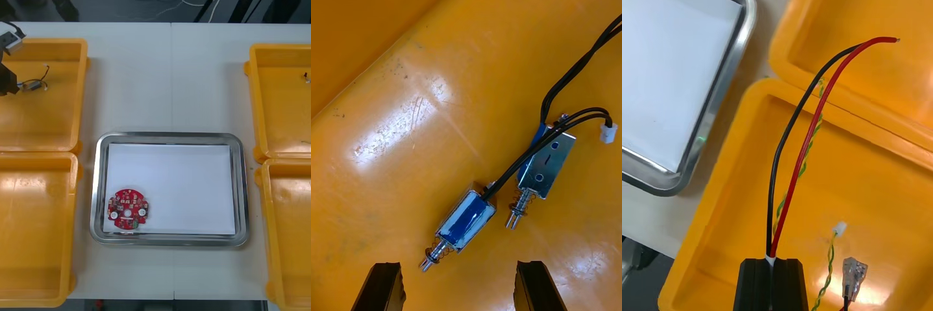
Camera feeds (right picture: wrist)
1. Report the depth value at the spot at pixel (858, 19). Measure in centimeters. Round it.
26 cm
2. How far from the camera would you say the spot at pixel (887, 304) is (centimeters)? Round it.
36 cm
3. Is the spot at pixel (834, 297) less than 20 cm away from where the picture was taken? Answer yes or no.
no
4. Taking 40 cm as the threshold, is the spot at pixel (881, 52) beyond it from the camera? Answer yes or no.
no
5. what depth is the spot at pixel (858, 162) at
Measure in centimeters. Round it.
30 cm
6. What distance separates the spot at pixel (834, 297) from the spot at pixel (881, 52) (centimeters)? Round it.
32 cm
